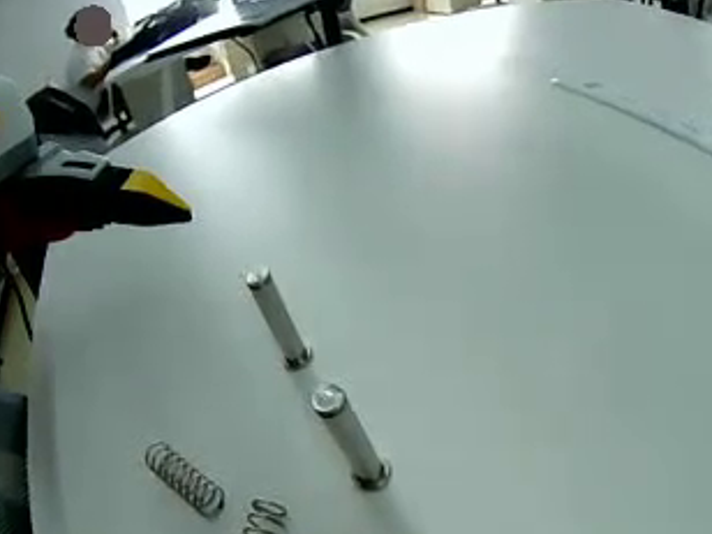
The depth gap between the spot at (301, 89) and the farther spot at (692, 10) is 2.22 m.
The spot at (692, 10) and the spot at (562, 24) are 3.49 m apart.
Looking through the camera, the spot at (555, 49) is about 0.60 m away.
